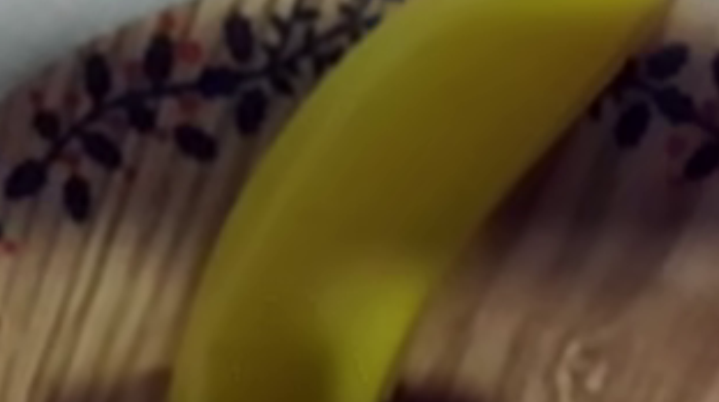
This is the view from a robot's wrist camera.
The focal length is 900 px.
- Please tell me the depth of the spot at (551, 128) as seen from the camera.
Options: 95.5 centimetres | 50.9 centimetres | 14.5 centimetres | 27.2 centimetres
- 14.5 centimetres
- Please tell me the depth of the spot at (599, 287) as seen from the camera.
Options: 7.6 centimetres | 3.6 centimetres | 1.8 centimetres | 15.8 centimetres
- 15.8 centimetres
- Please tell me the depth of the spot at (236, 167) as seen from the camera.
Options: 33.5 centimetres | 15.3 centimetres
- 15.3 centimetres
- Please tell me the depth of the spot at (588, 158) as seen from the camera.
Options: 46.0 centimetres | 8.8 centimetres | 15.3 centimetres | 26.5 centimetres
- 15.3 centimetres
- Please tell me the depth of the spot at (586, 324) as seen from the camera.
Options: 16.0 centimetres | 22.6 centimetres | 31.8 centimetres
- 16.0 centimetres
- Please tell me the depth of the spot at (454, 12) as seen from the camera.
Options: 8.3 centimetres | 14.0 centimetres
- 14.0 centimetres
